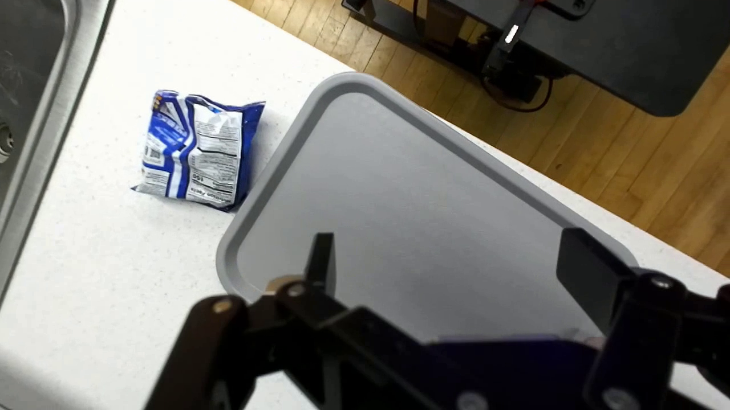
Which one is more in the foreground, point (x=3, y=363) or the blue snack packet near (x=199, y=150)?
Answer: The blue snack packet near (x=199, y=150)
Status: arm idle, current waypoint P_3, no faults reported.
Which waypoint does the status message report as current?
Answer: The current waypoint is P_3.
Give me the range from the camera to point (x=307, y=289).
Answer: 11.3 cm
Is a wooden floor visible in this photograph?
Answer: Yes, a wooden floor is visible.
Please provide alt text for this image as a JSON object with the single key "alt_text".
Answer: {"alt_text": "A grey tray and a blue and silver packet on a white countertop, seen past a black gripper."}
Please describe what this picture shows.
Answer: The picture shows a view past black gripper fingers of a grey tray and a blue and silver packet on a white countertop, with part of a metal sink at the left and a wooden floor beyond.
For this image, determine the depth of point (x=296, y=244).
Answer: 49.1 cm
